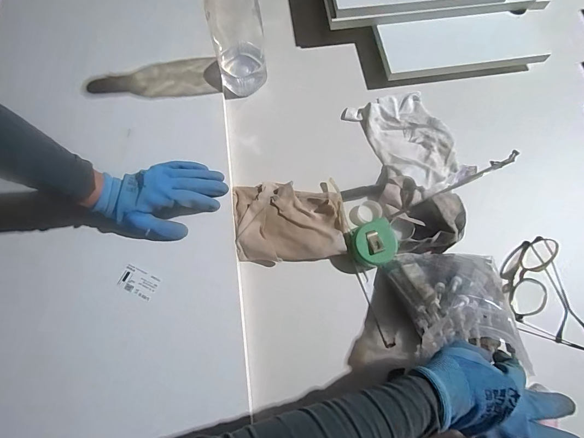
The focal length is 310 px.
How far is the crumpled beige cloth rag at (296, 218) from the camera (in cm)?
48.1
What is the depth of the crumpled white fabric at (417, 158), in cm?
52.4
